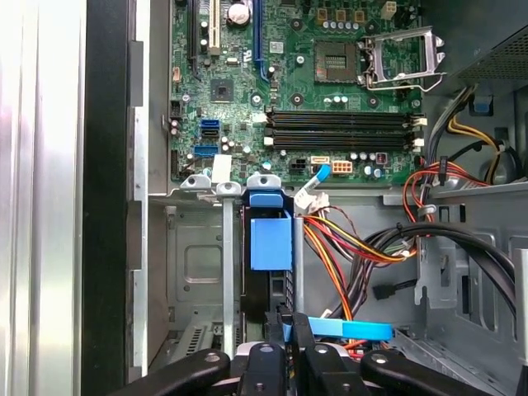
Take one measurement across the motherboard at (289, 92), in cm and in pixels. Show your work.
Actual size ~ 24.4 cm
Opposite edges: (171, 92), (420, 92)
Size in the image = 420 - 171 = 249 px
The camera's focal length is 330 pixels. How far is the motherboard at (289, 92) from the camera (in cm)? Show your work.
Depth = focal length * actual size / size in the image = 330 * 24.4 / 249 = 32.3 cm
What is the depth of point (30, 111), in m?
0.314
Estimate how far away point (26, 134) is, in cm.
31.3
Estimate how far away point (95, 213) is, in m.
0.146
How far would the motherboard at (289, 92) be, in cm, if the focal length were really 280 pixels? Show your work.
Depth = focal length * actual size / size in the image = 280 * 24.4 / 249 = 27.4 cm
